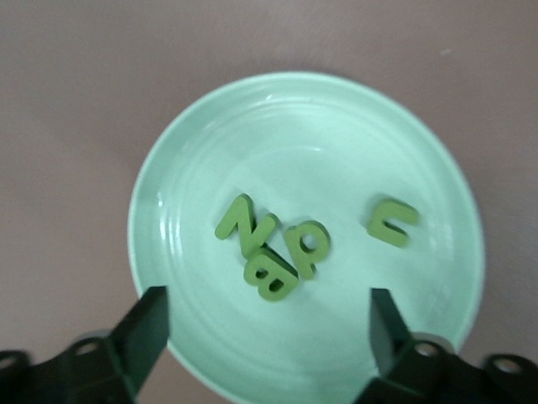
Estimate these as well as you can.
**Question:** Which is closer to the gripper's jaws: the small green letter at (304, 257), or the green plate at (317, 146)? Return JSON.
**Answer:** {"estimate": "small green letter"}

